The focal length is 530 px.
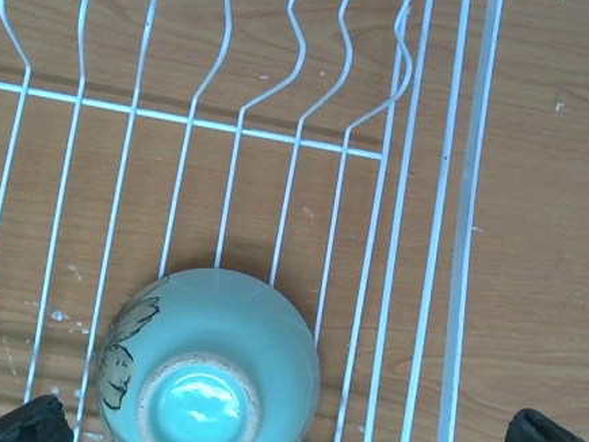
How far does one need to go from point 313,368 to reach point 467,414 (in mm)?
108

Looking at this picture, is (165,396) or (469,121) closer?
(165,396)

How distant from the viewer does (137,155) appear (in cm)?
30.5

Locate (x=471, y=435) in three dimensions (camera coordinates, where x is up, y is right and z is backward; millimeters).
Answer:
(-126, 104, -305)

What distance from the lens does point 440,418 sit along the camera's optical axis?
0.303 metres

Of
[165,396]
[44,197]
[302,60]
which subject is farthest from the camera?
[302,60]

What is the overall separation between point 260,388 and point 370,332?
95mm

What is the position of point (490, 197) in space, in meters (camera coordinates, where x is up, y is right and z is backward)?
(0.014, 0.121, -0.329)

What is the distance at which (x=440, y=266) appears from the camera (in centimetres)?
31.9

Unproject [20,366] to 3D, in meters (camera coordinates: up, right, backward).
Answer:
(-0.079, -0.149, -0.281)

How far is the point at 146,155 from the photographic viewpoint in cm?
30.6

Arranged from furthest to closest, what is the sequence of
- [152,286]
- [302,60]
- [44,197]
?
[302,60], [44,197], [152,286]

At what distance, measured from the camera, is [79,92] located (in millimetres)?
305

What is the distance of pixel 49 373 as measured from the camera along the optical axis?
282 mm

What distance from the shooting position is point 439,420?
0.304 metres

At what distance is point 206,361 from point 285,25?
0.209 metres

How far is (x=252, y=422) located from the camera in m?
0.226

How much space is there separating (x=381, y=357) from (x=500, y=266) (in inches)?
3.64

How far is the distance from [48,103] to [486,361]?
0.297 m

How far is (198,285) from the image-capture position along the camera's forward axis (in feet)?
0.846

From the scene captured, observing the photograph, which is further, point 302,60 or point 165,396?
point 302,60

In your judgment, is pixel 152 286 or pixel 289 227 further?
pixel 289 227
